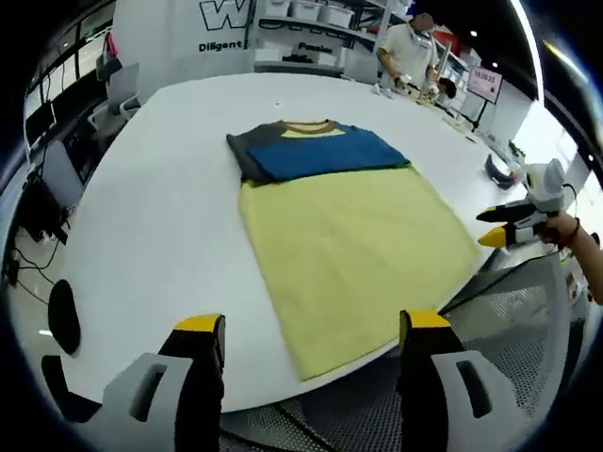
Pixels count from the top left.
### From this vantage point, how far off is the yellow template at pixel (353, 250) (meters)?
About 0.227 m.

### how far is the point at (198, 217) from the shirt at pixel (316, 151) in real life
Report lengths in meters.
About 0.224 m.

### The shirt at pixel (316, 151) is how far from the camera (meters)?
About 0.334 m.

### How far back from the lens is the point at (428, 93) (meters)?
About 1.037 m.

### What's the straight distance from the white table at pixel (141, 236) over to the yellow template at pixel (353, 250) (meters)?
About 0.263 m.

### Q: distance between the point at (428, 93) and the point at (167, 145) (meters)?
About 1.625 m.

### What's the straight distance from the point at (382, 315) over to the point at (163, 204) (meters)?
About 0.302 m.

### Is the white table at pixel (141, 236) set back farther from the camera than the point at (167, 145)?
No.

